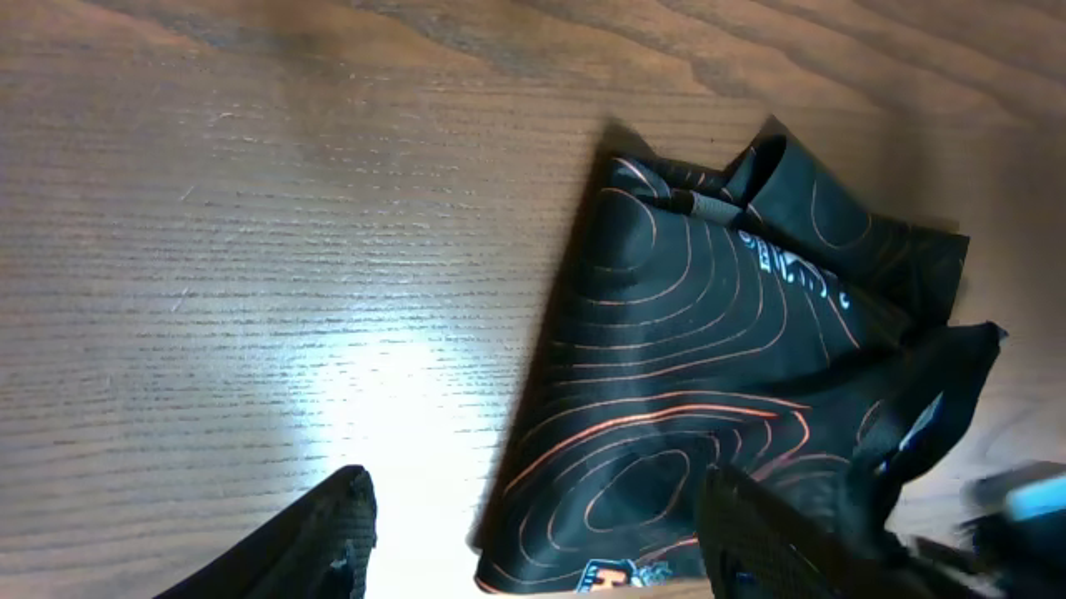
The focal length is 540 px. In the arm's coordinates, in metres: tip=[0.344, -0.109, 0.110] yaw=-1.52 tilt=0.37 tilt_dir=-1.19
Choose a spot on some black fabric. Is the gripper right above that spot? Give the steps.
Black fabric: at (745, 360)
Where the gripper would land: (424, 288)
Offset right in the image: about 0.126 m
Offset up in the image: about -0.034 m
Image right, in the arm's axes = (cos(yaw), sin(yaw)) = (cos(-1.52), sin(-1.52)) = (0.051, -0.999)
Image up, in the arm's axes = (-sin(yaw), cos(yaw)) = (0.999, 0.051)
Move = offset right * image right + offset up * image up = 0.126 * (0.051, -0.999) + (-0.034) * (0.999, 0.051) = (-0.028, -0.128) m
New position = tip + move = (0.344, -0.109) + (-0.028, -0.128) = (0.316, -0.237) m
Length of the move = sqrt((-0.028)^2 + (-0.128)^2) = 0.131 m
Lined up (within 0.02 m)? 0.131 >= 0.02, so no
